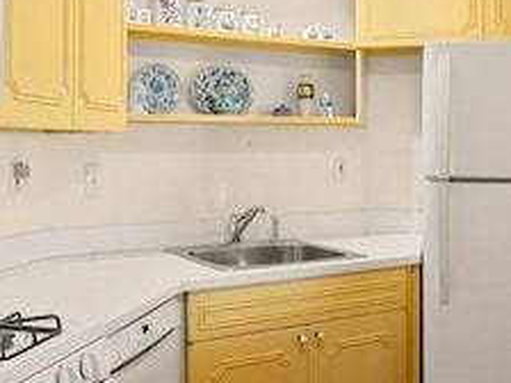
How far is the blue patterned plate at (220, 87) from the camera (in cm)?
302.8
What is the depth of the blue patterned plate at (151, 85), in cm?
290.0
